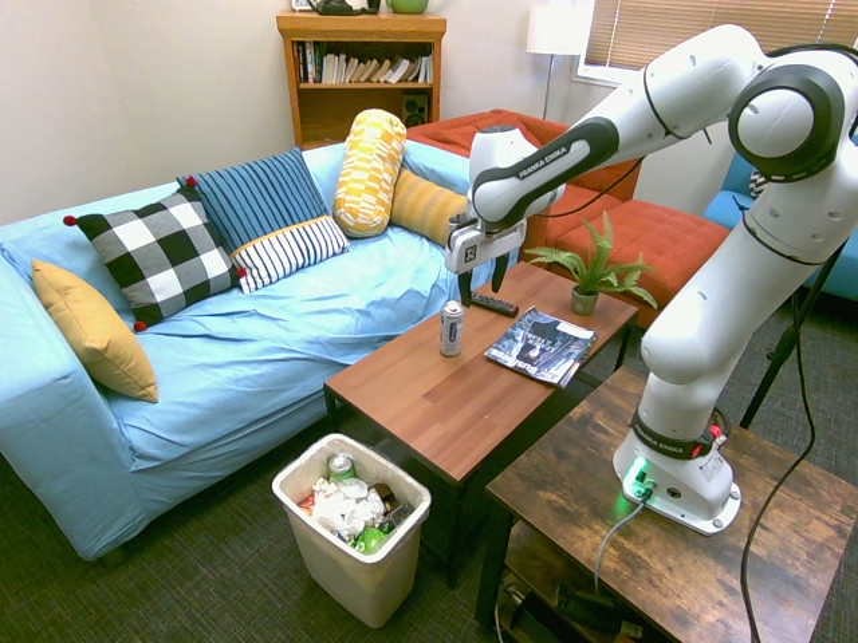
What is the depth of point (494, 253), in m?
1.045
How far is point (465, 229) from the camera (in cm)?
97.8
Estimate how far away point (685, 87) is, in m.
0.641
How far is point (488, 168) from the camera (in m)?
0.914
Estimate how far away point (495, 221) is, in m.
0.842
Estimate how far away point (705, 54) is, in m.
0.619
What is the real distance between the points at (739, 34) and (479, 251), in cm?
51.7
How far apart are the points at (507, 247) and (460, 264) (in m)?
0.132
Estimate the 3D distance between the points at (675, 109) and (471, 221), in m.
0.400
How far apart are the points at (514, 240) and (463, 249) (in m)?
0.149
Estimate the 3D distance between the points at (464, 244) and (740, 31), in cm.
50.3
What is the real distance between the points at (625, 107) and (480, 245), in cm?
37.8
